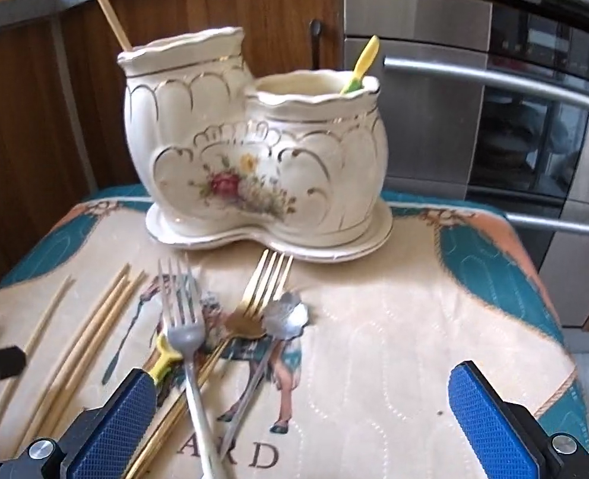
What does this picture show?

A robot gripper's two blue fingertips reach over a cloth-covered table with forks, a spoon and wooden sticks in front of a floral, gold-trimmed utensil holder.

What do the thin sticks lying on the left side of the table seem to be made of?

Wood or bamboo

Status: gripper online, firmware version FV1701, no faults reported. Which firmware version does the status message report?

FV1701

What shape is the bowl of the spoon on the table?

Oval

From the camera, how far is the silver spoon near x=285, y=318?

~206 mm

